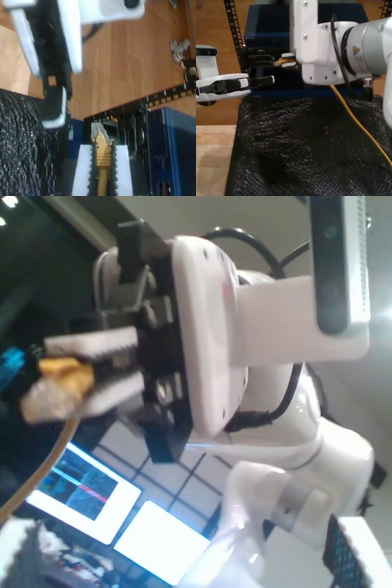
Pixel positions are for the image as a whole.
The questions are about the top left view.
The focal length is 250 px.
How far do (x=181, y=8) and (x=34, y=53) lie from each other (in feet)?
10.346

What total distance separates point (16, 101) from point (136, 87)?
167.1cm

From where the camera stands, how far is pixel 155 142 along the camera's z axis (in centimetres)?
48.9

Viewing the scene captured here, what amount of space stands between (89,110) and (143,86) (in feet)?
2.220

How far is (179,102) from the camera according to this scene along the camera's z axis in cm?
242.2

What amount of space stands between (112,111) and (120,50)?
1569mm

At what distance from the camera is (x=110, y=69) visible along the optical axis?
1942mm

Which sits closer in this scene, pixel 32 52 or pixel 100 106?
pixel 32 52

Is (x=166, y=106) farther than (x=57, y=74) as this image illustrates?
Yes

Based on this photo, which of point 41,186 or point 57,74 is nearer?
point 57,74

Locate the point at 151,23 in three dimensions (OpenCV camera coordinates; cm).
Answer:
(54.7, -76.9, 254.7)

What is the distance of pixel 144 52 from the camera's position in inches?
91.56

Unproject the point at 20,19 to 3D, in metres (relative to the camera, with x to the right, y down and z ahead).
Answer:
(-0.072, -0.073, 0.235)

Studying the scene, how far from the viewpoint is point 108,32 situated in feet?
6.697

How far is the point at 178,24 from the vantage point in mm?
2937

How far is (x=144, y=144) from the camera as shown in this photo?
49.6 centimetres

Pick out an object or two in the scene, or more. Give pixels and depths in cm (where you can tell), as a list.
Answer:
- clear plug (98,132)
- blue switch (184,151): 49.4 cm

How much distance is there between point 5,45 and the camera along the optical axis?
2.062 ft
